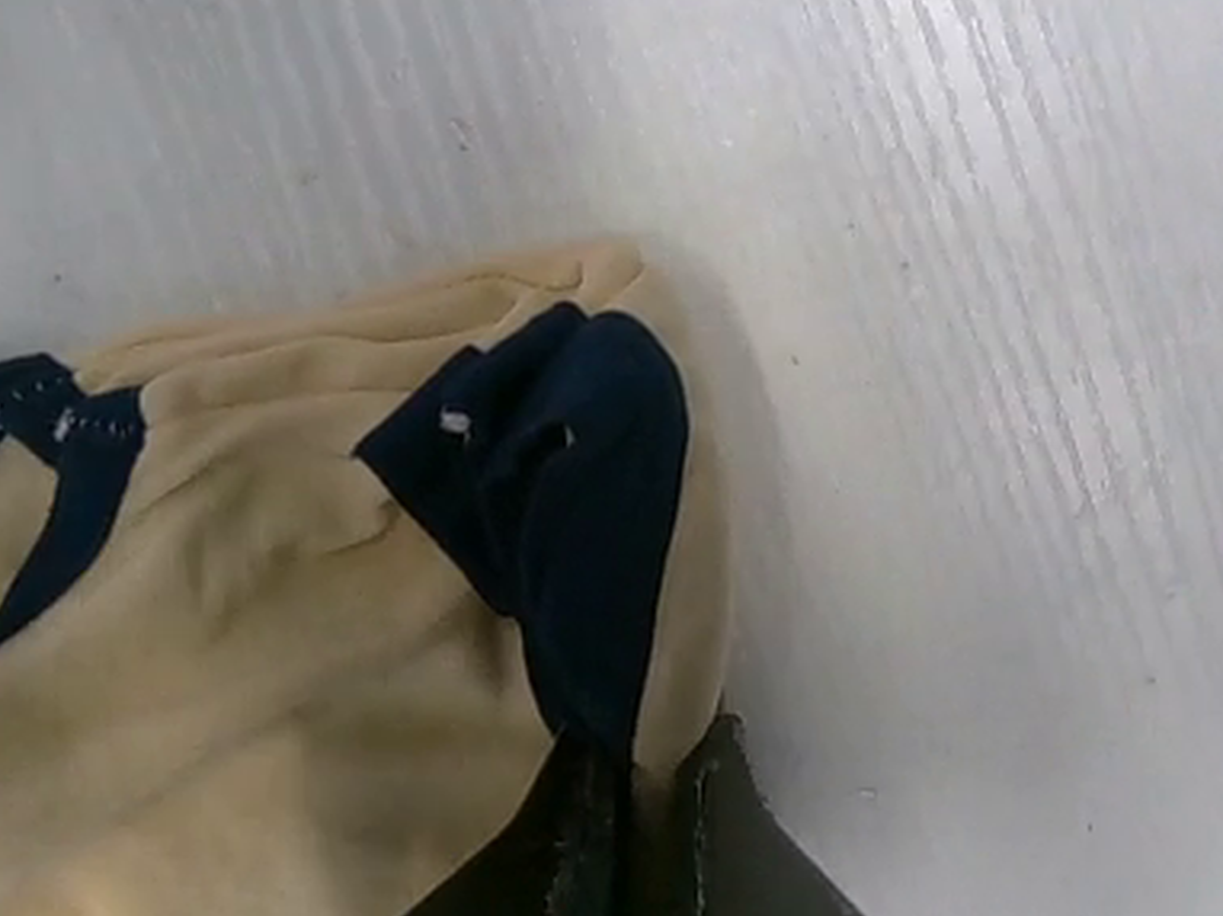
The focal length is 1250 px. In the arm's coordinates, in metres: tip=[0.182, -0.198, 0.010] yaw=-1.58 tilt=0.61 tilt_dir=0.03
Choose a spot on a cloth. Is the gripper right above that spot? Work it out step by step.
Cloth: at (248, 613)
Spot straight below the gripper: (674, 724)
Gap right in the picture ≈ -0.048 m
Gap up in the picture ≈ 0.016 m
Picture right, in the arm's axes = (cos(yaw), sin(yaw)) = (cos(-1.58), sin(-1.58)) = (-0.009, -1.000)
Picture up, in the arm's axes = (-sin(yaw), cos(yaw)) = (1.000, -0.009)
Move = gap right × picture right + gap up × picture up = -0.048 × (-0.009, -1.000) + 0.016 × (1.000, -0.009) = (0.016, 0.048) m
Goal = tip + move = (0.182, -0.198) + (0.016, 0.048) = (0.198, -0.150) m
Distance to move = √(0.016² + 0.048²) = 0.051 m
Lined up (within 0.02 m)? 0.051 ≥ 0.02, so no
